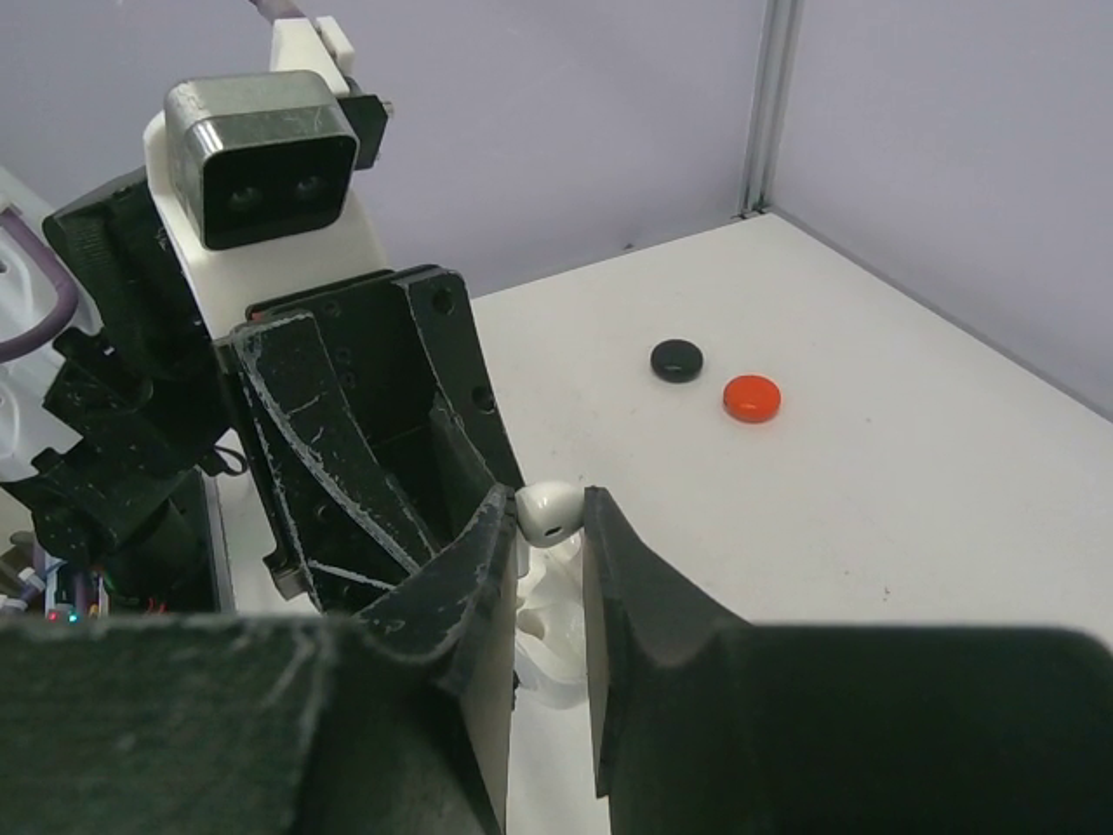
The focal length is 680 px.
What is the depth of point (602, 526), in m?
0.116
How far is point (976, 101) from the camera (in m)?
0.613
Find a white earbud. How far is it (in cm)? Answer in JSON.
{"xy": [550, 505], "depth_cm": 14.0}
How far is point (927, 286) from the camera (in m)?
0.723
